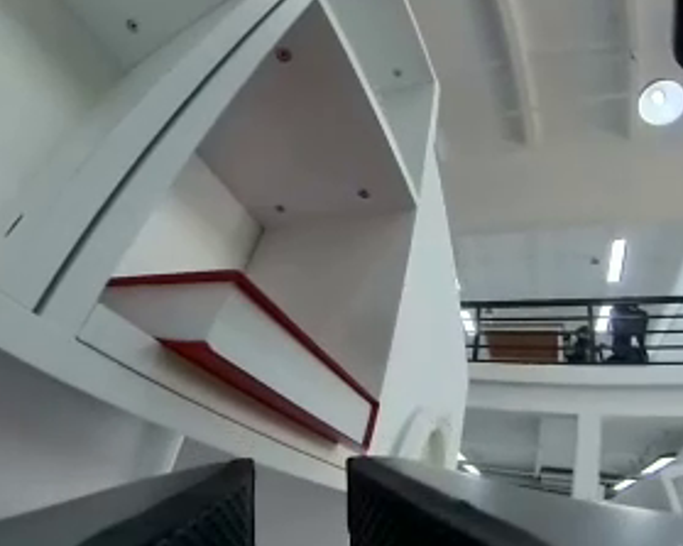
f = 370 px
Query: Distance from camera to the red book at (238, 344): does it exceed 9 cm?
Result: Yes
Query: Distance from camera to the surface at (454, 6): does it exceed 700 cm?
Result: No
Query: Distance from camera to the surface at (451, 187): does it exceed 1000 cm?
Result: No
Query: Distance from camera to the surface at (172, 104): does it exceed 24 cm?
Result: No
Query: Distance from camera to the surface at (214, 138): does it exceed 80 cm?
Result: No
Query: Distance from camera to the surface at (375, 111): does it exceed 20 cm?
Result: Yes
